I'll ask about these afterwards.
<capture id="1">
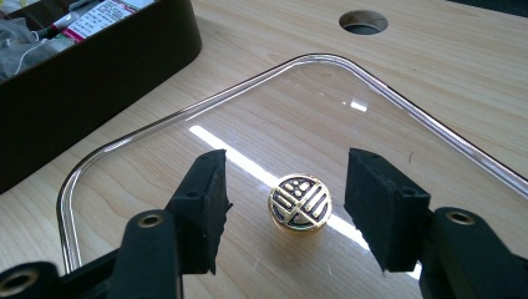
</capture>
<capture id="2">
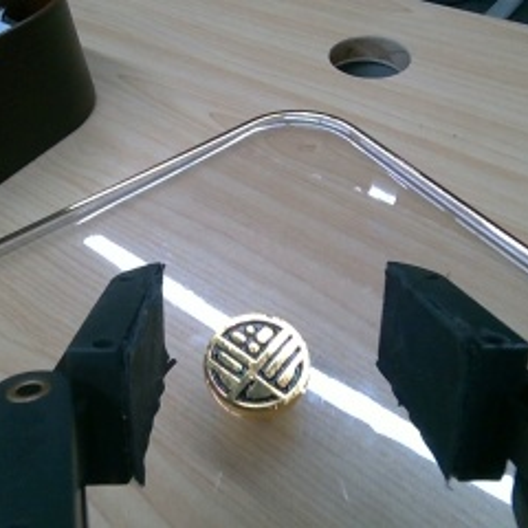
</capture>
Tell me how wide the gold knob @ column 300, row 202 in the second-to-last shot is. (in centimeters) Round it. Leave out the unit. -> 3
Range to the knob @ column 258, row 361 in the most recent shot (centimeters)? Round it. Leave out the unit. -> 15
